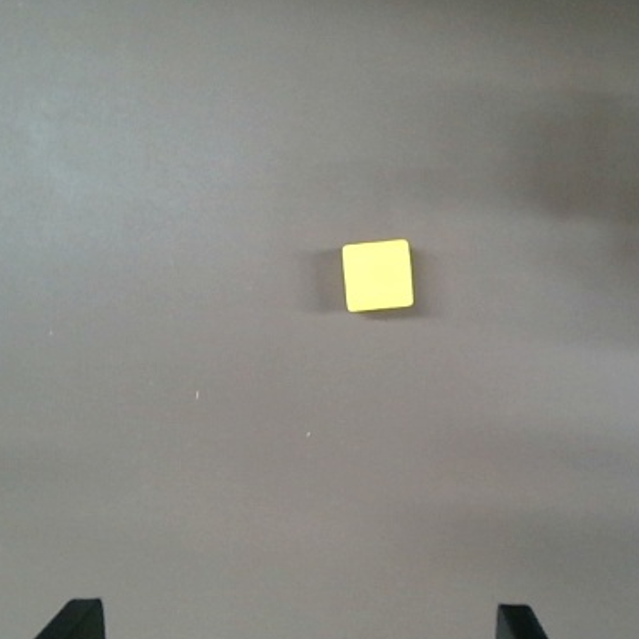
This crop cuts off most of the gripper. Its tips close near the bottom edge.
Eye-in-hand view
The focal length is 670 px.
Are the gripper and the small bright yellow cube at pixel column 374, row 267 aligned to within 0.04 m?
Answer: No
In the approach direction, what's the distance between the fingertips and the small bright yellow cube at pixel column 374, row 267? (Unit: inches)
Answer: 13.5 in
